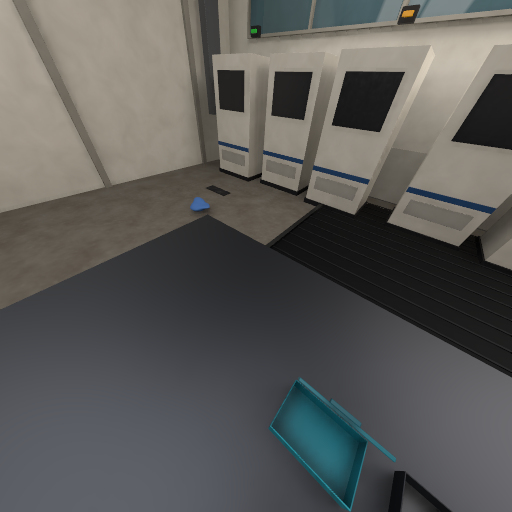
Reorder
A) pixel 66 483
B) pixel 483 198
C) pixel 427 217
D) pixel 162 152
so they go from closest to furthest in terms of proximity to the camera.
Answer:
pixel 66 483 → pixel 483 198 → pixel 427 217 → pixel 162 152

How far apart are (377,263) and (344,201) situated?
1.196m

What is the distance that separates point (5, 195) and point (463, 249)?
6256 mm

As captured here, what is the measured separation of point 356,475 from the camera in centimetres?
41.1

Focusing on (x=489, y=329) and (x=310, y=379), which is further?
(x=489, y=329)

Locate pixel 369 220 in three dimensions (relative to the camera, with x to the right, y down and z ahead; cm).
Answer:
(177.7, -55.6, 290.2)

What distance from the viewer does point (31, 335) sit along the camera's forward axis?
25.04 inches

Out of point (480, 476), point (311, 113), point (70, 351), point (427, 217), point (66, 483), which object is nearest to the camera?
point (66, 483)

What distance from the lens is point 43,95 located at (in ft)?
7.996

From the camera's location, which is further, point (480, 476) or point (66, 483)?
point (480, 476)

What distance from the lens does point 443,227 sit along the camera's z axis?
2.407m

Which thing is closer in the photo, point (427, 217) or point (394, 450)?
point (394, 450)

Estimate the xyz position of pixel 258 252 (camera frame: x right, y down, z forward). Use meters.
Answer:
(0.014, -0.019, 1.018)

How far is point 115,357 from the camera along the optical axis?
0.598 metres

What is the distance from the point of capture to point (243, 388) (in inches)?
21.80

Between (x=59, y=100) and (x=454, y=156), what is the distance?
16.529 feet

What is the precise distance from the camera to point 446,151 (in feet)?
6.793

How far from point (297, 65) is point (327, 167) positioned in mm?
1390

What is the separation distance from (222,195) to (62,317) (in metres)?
2.966

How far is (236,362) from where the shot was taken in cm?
60.5

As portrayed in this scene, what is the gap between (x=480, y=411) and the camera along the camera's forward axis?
541mm

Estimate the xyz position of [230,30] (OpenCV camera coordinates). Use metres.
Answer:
(-0.520, -4.597, 3.780)

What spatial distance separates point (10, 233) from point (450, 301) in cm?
497.9
